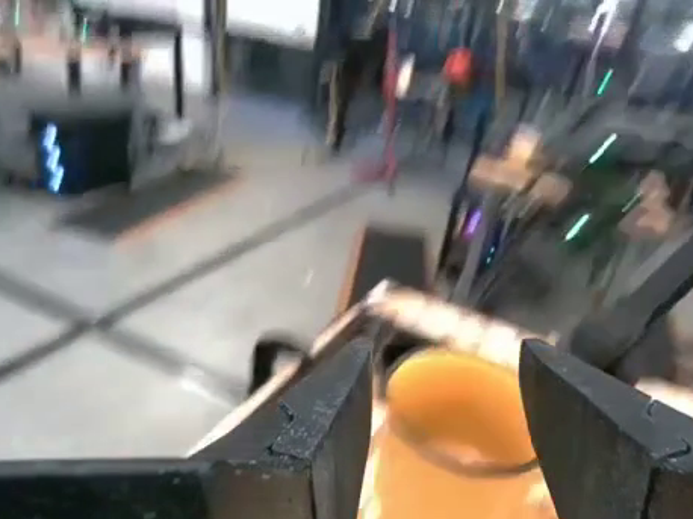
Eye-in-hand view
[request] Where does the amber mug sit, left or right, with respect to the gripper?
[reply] right
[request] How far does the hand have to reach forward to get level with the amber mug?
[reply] 10.6 cm
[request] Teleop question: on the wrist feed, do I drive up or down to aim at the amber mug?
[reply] down
